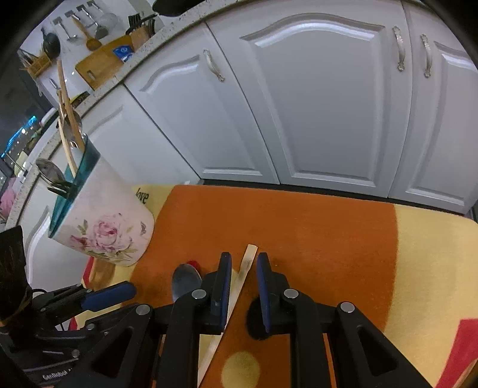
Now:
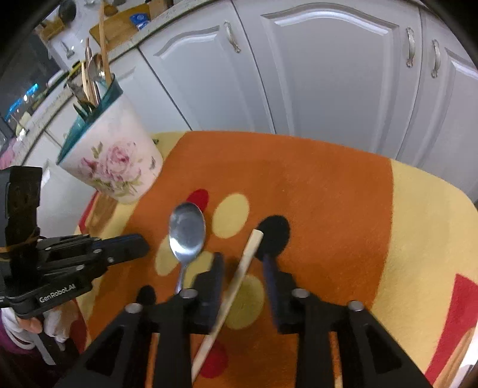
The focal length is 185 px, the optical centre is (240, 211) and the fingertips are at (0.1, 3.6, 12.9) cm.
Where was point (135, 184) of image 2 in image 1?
[129, 252]
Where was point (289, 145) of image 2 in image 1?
[280, 200]
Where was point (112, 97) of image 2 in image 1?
[90, 164]
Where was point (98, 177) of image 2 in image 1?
[91, 249]
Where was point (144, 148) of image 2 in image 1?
[131, 216]
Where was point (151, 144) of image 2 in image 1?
[139, 206]
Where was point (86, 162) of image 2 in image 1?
[76, 239]
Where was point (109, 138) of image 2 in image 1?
[93, 215]
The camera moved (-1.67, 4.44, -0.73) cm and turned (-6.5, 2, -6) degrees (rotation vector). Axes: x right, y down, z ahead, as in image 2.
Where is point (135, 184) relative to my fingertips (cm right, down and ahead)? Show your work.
Same point in image 1: (129, 252)
Lens distortion: too large to triangulate
Depth by eye ≈ 19.2 cm
Right of the camera ≈ -12.5 cm
Down from the camera ≈ -3.2 cm
From the fingertips = (right, down, depth) - fingertips = (-12.5, -3.2, 19.2) - (0.1, 3.6, 12.9) = (-12.6, -6.8, 6.3) cm
Is that point where the fingertips would close? no
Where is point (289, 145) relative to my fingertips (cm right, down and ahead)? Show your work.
Same point in image 1: (280, 200)
Lens distortion: too large to triangulate
Depth by eye ≈ 17.0 cm
Right of the camera ≈ 4.8 cm
Down from the camera ≈ -6.5 cm
From the fingertips = (right, down, depth) - fingertips = (4.8, -6.5, 17.0) - (0.1, 3.6, 12.9) = (4.7, -10.1, 4.1) cm
Is that point where the fingertips would close? no
